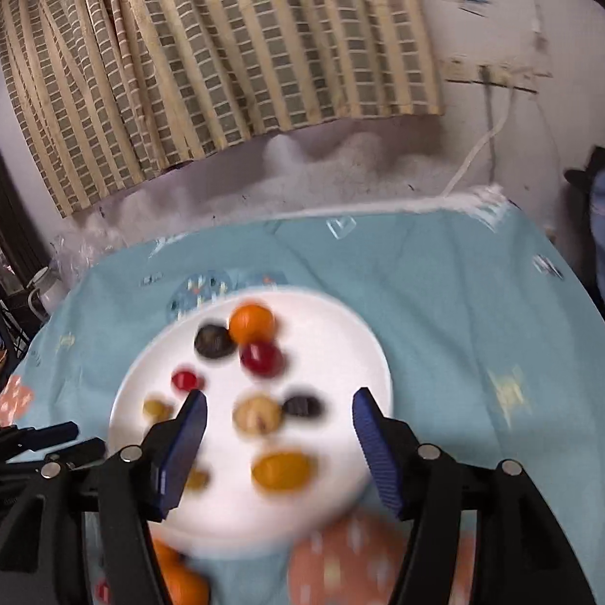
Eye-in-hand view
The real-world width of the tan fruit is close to 4.0 cm.
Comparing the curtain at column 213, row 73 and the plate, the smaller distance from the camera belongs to the plate.
